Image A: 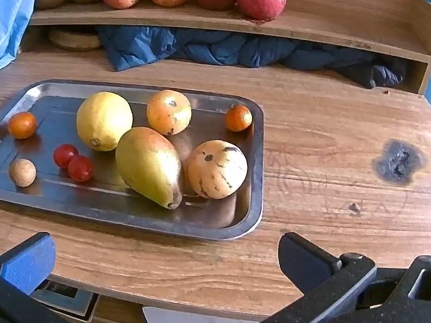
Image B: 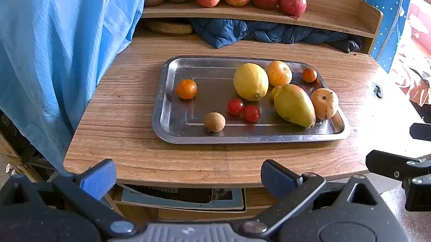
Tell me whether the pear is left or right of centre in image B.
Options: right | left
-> right
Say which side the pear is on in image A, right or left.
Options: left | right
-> left
